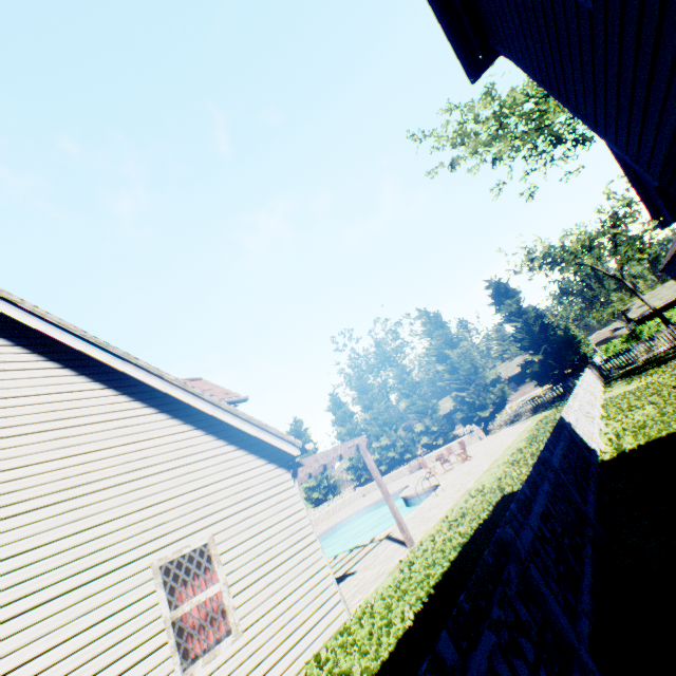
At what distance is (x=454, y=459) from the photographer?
958 inches

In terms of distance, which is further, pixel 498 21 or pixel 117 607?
pixel 117 607

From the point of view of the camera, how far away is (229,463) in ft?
22.6

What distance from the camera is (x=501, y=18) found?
4.18m

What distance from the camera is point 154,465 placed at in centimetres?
595

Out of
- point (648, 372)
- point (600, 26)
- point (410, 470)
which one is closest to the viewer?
point (600, 26)

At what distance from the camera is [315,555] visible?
698 cm

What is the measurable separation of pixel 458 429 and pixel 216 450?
175 feet

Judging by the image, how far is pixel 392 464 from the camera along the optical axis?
3541cm

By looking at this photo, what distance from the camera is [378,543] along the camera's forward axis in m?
11.6

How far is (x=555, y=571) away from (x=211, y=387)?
8.82 meters

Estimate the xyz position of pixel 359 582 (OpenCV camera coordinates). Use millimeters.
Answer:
(546, 6166, 8523)

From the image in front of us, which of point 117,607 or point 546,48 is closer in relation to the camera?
point 546,48

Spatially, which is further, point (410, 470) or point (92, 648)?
point (410, 470)

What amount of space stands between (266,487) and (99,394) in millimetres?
3654

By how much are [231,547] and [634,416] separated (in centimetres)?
1209

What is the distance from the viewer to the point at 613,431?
10156mm

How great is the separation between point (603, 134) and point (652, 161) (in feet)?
2.63

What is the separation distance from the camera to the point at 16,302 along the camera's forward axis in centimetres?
552

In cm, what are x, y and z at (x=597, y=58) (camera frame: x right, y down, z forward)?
(238, -257, 310)

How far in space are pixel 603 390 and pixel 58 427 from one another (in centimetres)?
2412

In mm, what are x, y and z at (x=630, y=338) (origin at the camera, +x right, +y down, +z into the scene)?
(36507, 66, 42250)

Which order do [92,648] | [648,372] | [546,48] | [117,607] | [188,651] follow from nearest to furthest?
[546,48] → [92,648] → [117,607] → [188,651] → [648,372]
